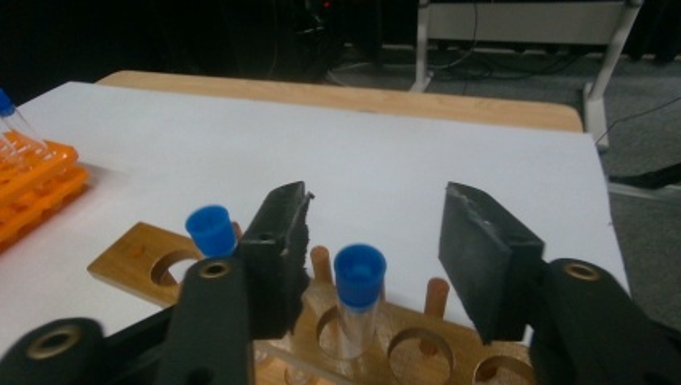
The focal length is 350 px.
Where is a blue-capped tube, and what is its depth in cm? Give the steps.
Location: (360, 260)
Endpoints: (338, 301), (378, 301)
Size in the image = 378 − 338 = 40 px
Actual size ≈ 1.1 cm
Distance = focal length × actual size ÷ size in the image = 350 × 1.1 ÷ 40 = 9.6 cm
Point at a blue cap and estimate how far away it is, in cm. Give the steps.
Location: (209, 228)
Endpoints: (193, 239), (232, 226)
Size in the image = √((232 − 193)² + (239 − 226)²) = 41 px
Actual size ≈ 1.5 cm
Distance = focal length × actual size ÷ size in the image = 350 × 1.5 ÷ 41 = 12.8 cm
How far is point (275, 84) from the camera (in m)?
0.564
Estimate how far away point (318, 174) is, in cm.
34.6
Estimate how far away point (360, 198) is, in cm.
31.4
